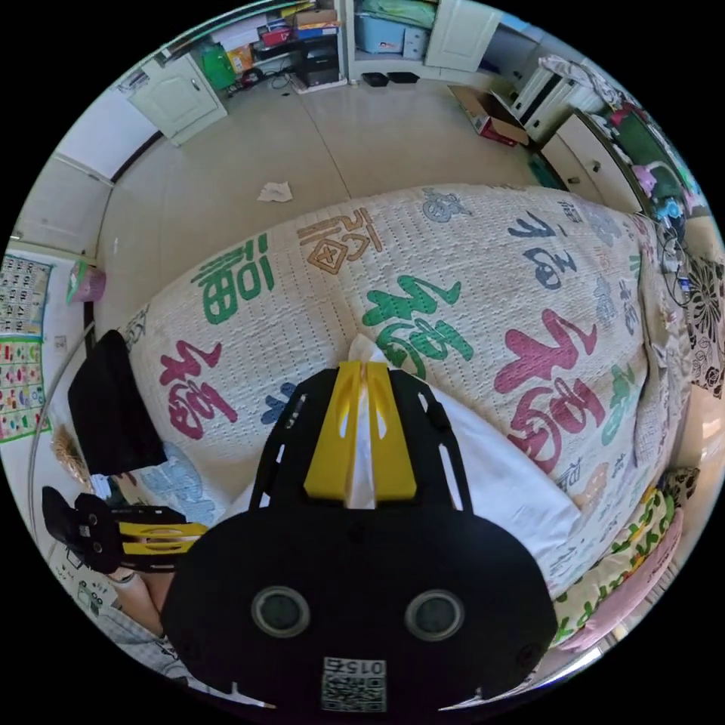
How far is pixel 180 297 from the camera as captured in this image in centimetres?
19.8

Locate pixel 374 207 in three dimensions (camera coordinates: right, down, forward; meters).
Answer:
(0.012, -0.185, 0.205)

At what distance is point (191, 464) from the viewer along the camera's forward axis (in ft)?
0.708

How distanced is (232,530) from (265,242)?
26.1 cm

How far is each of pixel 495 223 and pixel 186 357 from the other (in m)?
0.414

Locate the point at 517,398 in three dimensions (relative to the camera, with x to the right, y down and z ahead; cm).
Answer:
(17.9, 3.5, 20.8)

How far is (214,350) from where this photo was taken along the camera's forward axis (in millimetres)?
203

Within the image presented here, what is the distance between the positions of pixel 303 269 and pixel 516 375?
0.859ft

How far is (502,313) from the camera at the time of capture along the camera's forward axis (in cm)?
20.4

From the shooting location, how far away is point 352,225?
203mm

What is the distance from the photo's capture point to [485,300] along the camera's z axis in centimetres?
20.3

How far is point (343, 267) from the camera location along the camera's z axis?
0.203 m

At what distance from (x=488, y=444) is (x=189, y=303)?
38.6 centimetres

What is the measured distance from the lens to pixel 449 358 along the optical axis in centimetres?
20.7

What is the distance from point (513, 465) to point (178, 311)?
453 mm

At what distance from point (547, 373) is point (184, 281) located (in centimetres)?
47.8

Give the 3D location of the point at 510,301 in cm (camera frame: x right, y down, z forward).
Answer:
(16.7, -7.6, 20.3)

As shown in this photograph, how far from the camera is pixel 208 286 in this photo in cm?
19.9
